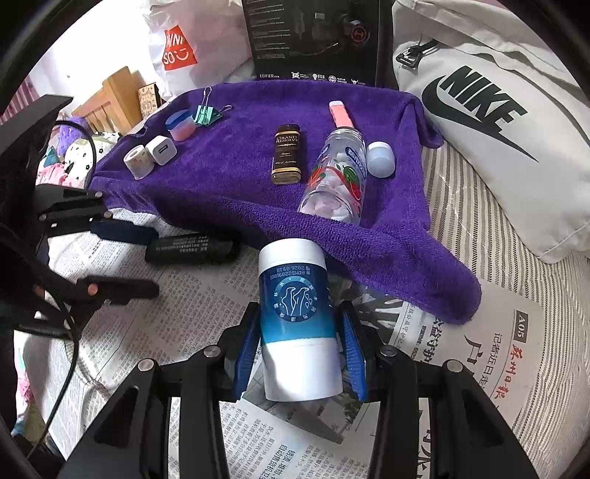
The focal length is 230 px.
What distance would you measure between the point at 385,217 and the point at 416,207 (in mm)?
20

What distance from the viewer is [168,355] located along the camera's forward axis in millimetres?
117

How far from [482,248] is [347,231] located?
0.402 ft

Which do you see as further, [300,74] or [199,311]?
[300,74]

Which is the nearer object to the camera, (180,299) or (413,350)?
(413,350)

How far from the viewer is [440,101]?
0.531ft

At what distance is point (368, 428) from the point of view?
89 mm

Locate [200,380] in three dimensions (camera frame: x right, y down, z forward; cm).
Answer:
(-3.3, 4.3, 6.1)

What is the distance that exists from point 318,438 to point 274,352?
5.9 centimetres

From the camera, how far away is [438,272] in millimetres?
94

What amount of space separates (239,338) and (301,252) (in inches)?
1.90

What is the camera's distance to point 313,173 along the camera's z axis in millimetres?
137

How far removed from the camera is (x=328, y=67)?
0.830ft

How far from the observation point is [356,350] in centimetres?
8.2

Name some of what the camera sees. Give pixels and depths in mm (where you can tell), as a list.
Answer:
- small white-capped jar (380, 158): 152 mm
- Miniso bag (181, 48)
- purple towel (229, 192)

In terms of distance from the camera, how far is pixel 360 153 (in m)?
0.145

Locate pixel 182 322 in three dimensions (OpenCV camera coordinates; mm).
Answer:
(-76, 47, 128)

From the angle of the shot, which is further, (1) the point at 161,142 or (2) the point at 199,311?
(1) the point at 161,142
